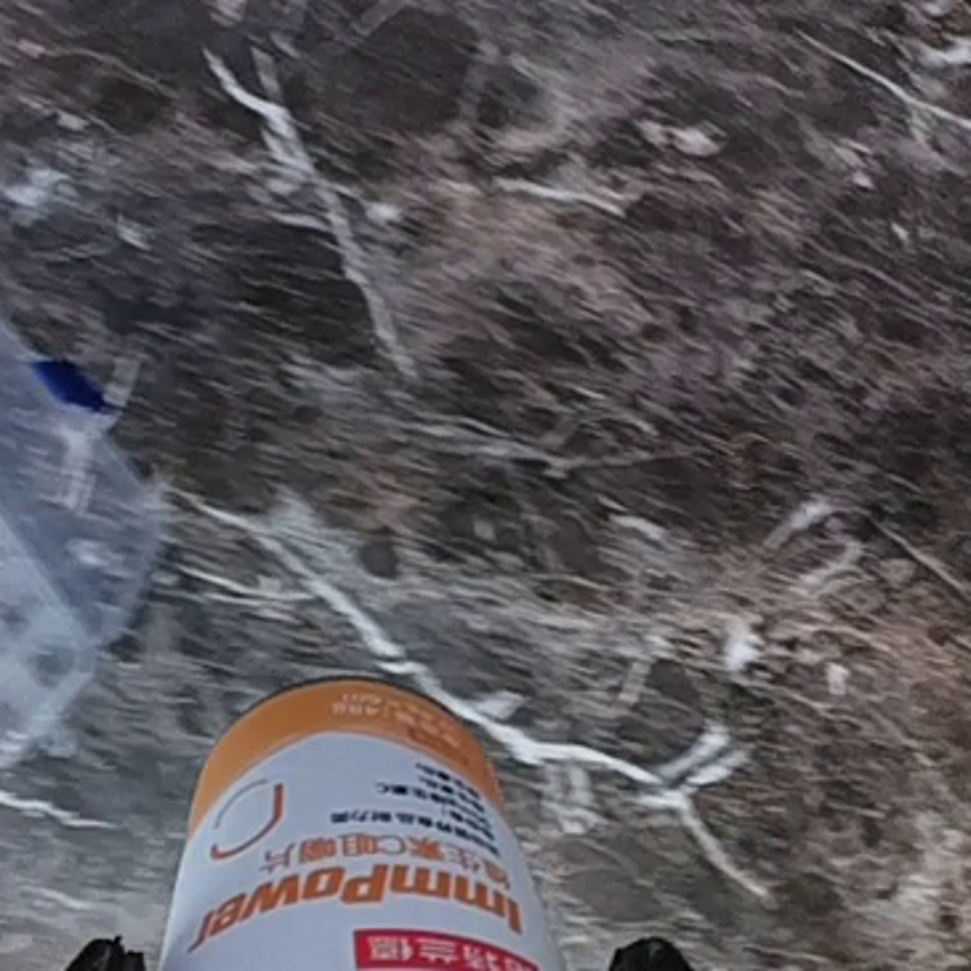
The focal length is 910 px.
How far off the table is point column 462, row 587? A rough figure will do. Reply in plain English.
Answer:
Its height is 0 mm.
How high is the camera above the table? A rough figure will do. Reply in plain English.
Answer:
The camera is at 274 mm.
